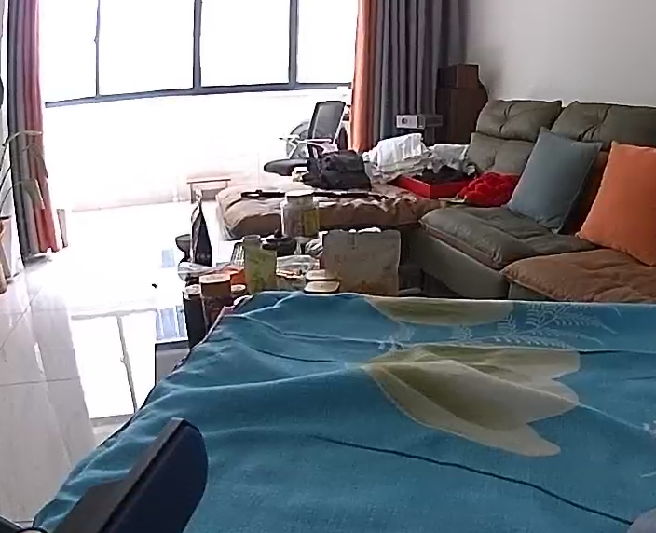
Q: Which one is farther, camera-wise: the point at 421,377 or the point at 248,3?
A: The point at 248,3.
Q: distance the point at 421,377 and the point at 256,209
(Unit: m)
A: 2.13 metres.
Q: the camera and the point at 417,508 less than 0.2 metres apart?
A: No.
Q: Is it the point at 14,483 or the point at 467,239 that's closer to the camera?
A: The point at 14,483.
Q: How far is the point at 256,209 from where the picture was taken (m)?
A: 2.42 metres.
Q: How far is the point at 14,483 from the point at 248,3 (m)?
A: 4.23 metres.
Q: Tell me how far into the scene the point at 307,4 sits, measured from the camera. (Unit: m)
A: 4.66 metres.
